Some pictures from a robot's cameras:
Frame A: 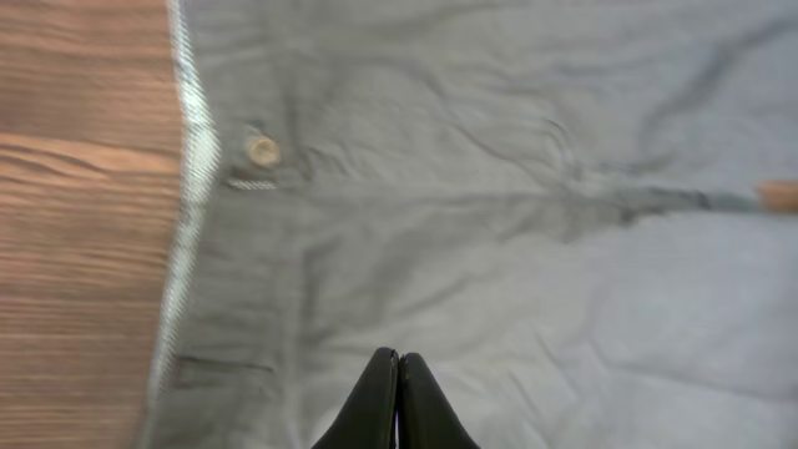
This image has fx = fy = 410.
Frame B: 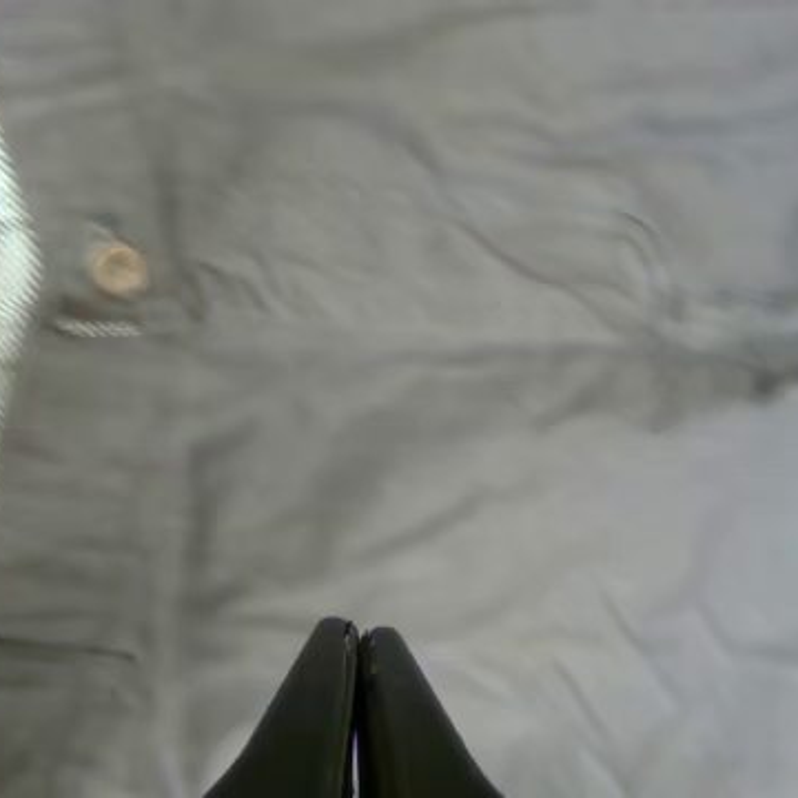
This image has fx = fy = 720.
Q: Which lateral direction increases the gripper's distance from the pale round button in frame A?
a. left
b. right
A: b. right
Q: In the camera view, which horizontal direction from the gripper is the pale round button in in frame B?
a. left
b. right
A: a. left
